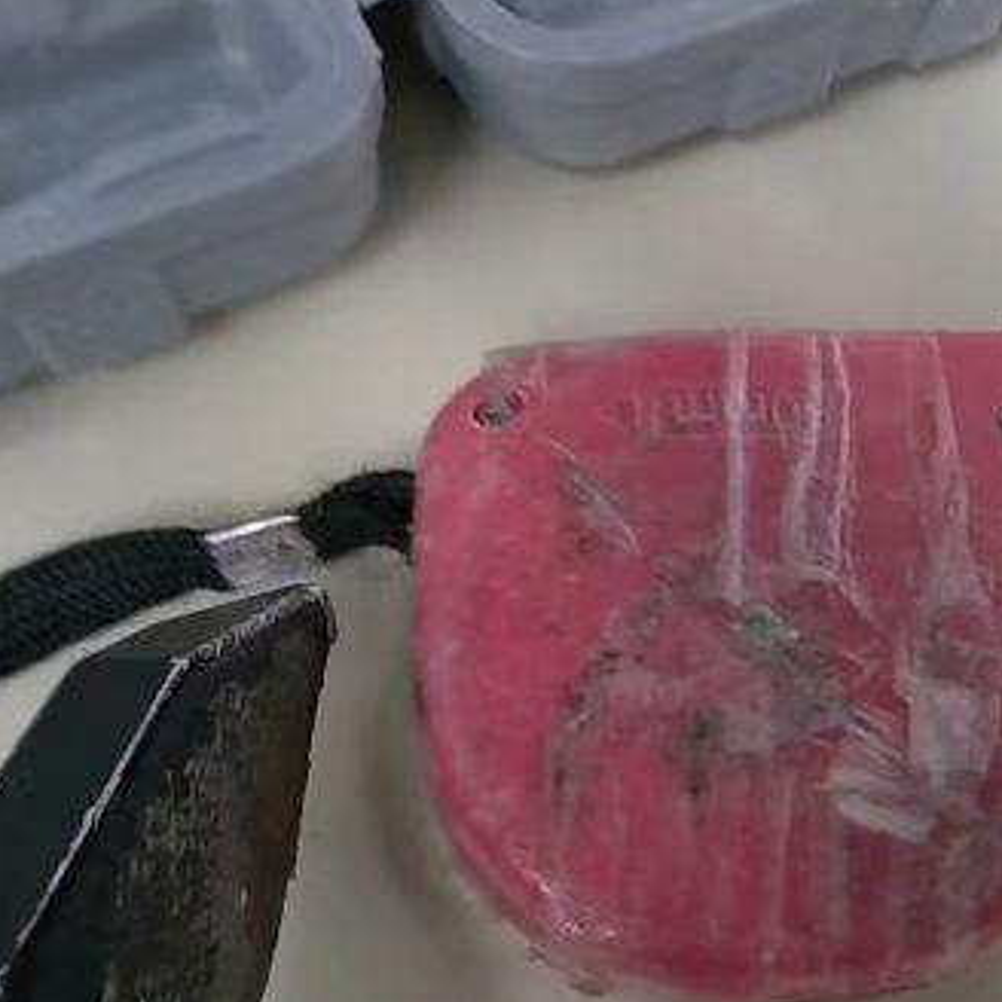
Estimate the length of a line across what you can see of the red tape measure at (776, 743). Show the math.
Physical size ≈ 5.3 cm
Opposite edges: (742, 333), (798, 999)
Size in the image = √((798 - 742)² + (999 - 333)²) = 668 px
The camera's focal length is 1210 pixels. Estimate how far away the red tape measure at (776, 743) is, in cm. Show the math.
Depth = focal length × physical size / size in the image = 1210 × 5.3 / 668 = 9.6 cm
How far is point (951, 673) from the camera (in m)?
0.089
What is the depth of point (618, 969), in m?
0.080
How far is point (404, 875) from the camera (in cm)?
10.1
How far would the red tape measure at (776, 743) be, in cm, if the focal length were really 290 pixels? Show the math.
Depth = focal length × physical size / size in the image = 290 × 5.3 / 668 = 2.3 cm
